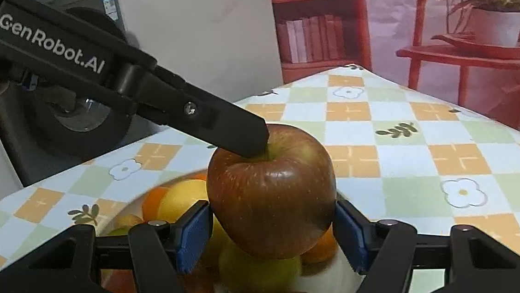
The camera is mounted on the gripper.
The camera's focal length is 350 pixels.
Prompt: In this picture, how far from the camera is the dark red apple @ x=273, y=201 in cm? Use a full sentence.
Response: From the lens, the dark red apple @ x=273, y=201 is about 12.0 cm away.

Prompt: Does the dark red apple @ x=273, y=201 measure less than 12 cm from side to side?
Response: yes

